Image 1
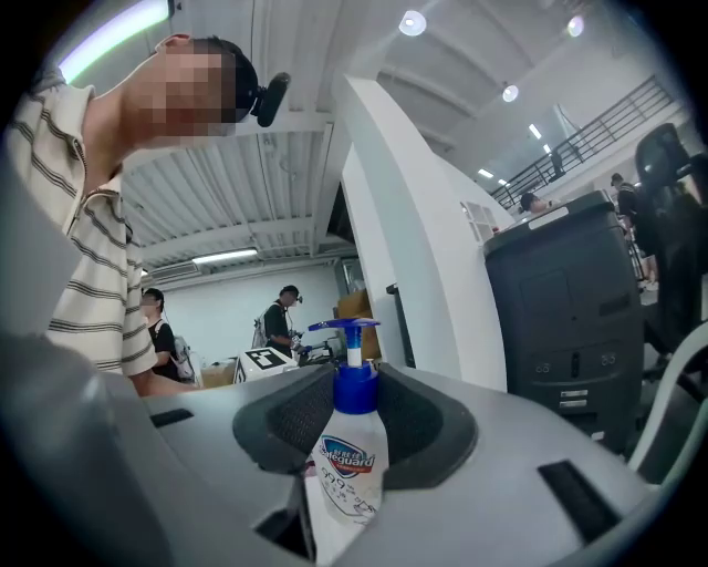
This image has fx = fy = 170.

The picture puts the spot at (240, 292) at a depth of 3.27 meters.
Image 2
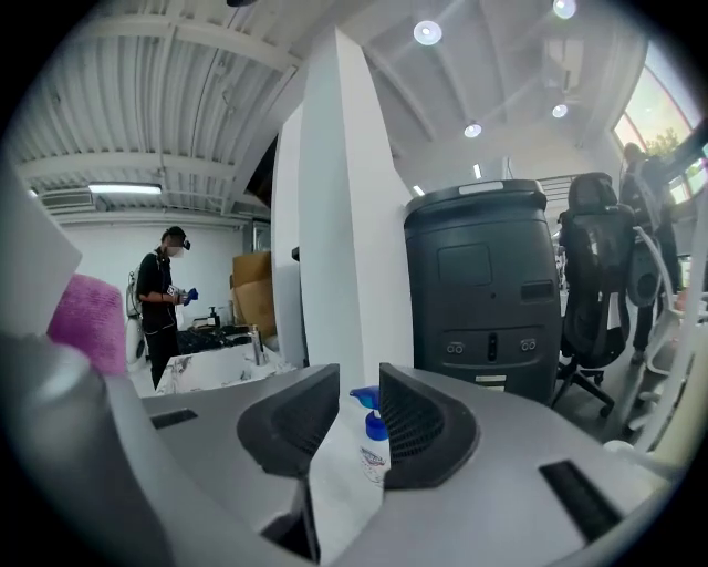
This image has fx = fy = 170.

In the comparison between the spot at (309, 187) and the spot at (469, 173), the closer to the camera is the spot at (309, 187).
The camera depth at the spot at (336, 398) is 0.10 meters.
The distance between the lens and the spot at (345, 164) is 0.32 meters.
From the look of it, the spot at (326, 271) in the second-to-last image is 3.87 meters from the camera.
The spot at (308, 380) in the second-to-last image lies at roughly 0.08 meters from the camera.
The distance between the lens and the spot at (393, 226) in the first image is 0.56 meters.
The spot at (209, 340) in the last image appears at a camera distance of 0.90 meters.
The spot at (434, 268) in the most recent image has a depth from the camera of 0.49 meters.
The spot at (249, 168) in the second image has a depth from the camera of 1.70 meters.
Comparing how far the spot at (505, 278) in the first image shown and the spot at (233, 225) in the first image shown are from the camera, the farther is the spot at (233, 225) in the first image shown.
